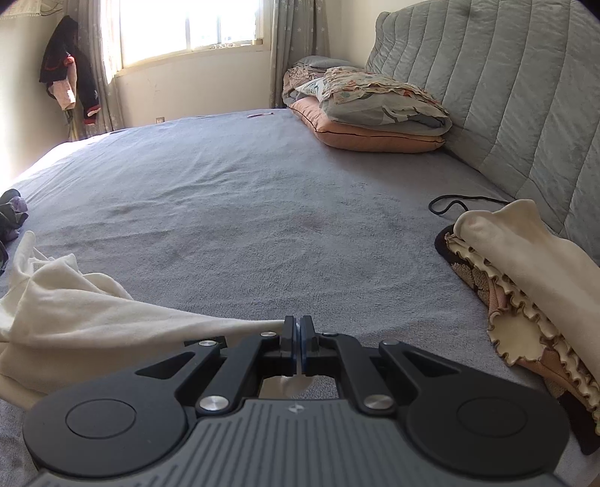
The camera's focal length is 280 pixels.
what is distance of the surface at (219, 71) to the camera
199.8 cm

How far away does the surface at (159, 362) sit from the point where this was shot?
7.0 cm

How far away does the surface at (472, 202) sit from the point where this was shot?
50.6 cm

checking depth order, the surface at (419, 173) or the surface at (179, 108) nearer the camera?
The surface at (419, 173)

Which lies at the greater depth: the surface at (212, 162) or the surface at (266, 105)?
The surface at (266, 105)

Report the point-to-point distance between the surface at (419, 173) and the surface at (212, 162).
55.0 cm

